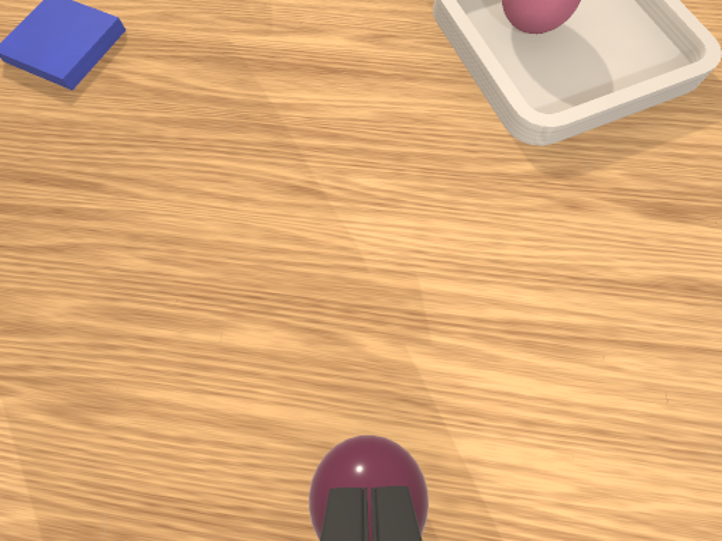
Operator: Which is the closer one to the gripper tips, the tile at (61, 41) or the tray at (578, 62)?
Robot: tray
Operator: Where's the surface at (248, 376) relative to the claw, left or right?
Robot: left
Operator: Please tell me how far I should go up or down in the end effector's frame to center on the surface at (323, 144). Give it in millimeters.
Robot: up: 97
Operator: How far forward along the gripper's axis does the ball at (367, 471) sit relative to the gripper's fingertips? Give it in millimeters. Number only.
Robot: 18
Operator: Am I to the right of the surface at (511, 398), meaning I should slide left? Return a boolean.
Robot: false
